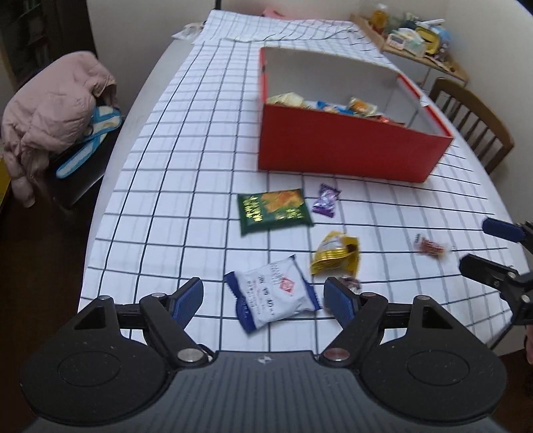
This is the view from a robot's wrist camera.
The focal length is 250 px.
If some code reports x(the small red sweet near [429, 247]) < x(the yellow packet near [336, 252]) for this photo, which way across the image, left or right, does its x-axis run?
left
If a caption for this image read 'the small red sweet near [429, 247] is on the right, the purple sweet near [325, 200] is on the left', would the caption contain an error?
no
